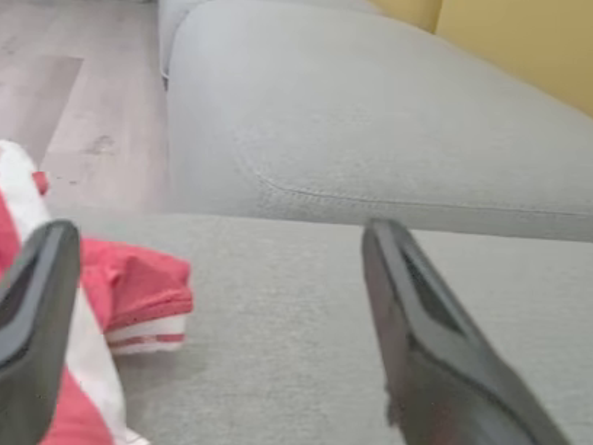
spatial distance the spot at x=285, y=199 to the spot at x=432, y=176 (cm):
14.8
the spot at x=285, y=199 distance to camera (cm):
65.1
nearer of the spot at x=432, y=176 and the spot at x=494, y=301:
spot at x=494, y=301
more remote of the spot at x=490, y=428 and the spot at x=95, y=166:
spot at x=95, y=166
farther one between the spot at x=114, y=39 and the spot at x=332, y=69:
spot at x=114, y=39
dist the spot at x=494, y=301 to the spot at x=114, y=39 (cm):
245.1
